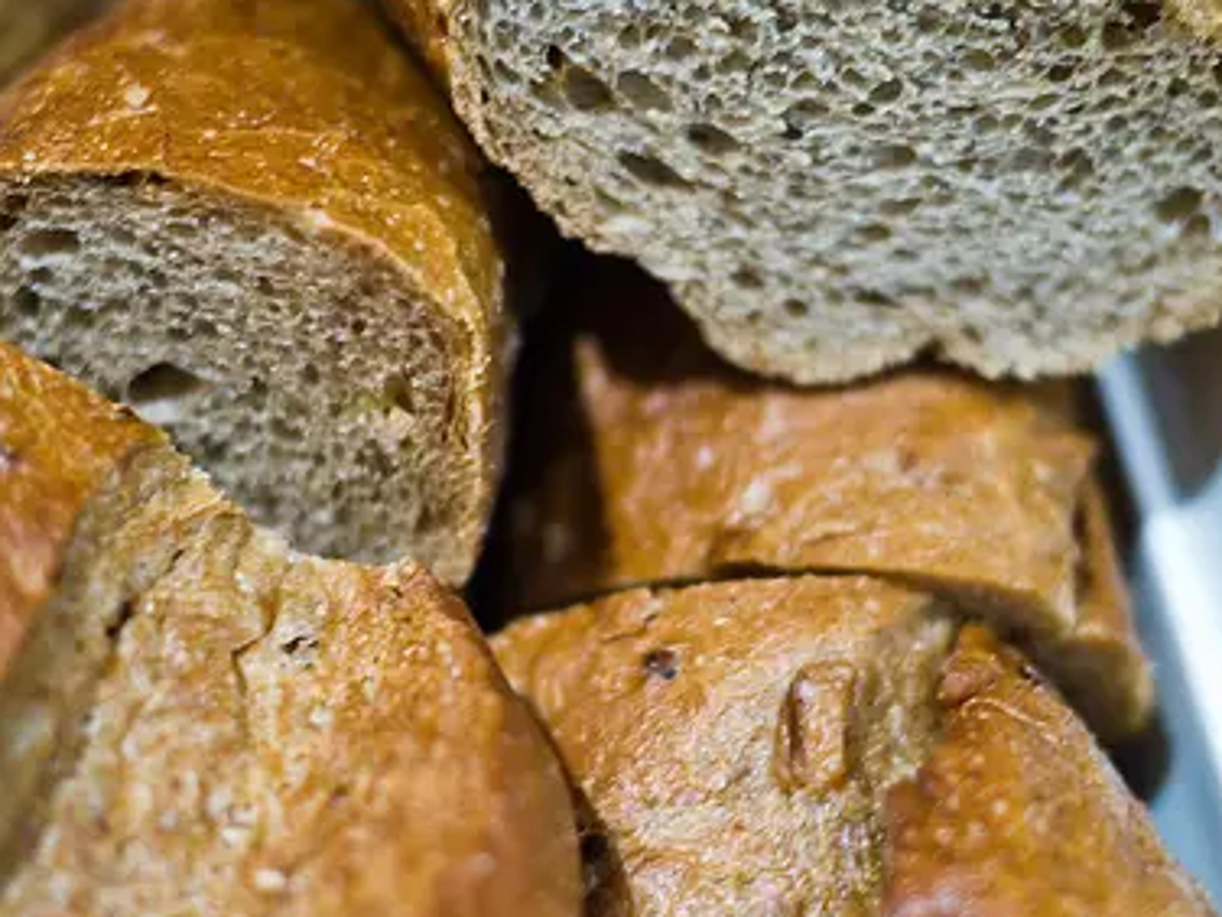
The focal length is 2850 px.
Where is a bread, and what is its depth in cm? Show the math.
Position in the image: (817, 489)
Endpoints: (531, 417), (1116, 567)
Span in the image = √((1116 − 531)² + (567 − 417)²) = 604 px
Real span ≈ 6.3 cm
Depth = focal length × real span ÷ span in the image = 2850 × 6.3 ÷ 604 = 29.7 cm
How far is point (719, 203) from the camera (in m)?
0.289
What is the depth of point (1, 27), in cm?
34.3
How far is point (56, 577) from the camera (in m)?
0.244
